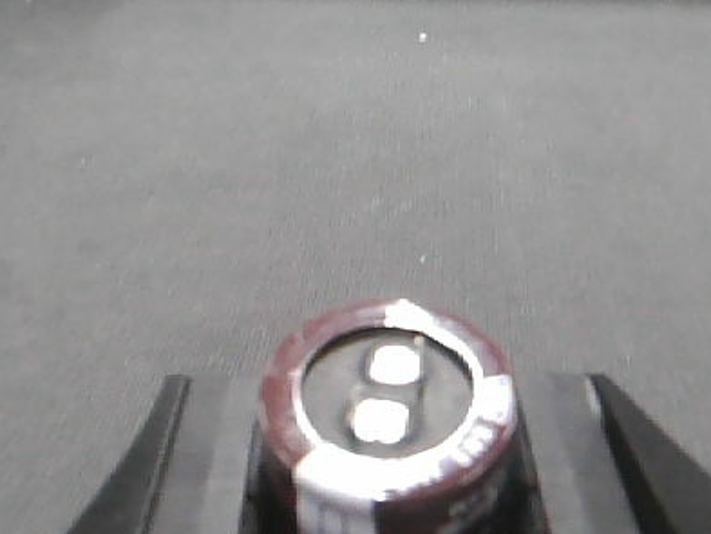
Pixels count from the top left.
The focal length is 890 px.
From where the picture was taken, pixel 407,163 is about 51 centimeters away.
Pixel 172,227 appears at a camera distance of 46 centimeters.
Pixel 28,190 is at a depth of 48 centimeters.
